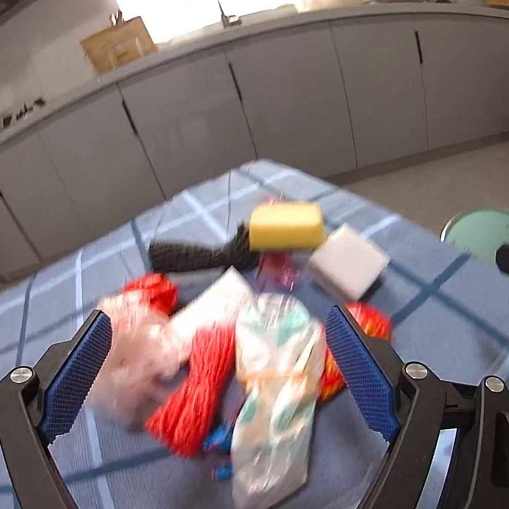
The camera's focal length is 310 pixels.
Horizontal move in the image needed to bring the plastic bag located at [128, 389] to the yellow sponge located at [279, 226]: right.
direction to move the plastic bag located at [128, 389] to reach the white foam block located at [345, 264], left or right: right
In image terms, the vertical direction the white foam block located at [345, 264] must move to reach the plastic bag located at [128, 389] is down.
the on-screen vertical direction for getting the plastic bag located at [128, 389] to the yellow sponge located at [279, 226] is up
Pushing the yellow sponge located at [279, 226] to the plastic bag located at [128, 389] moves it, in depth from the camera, closer
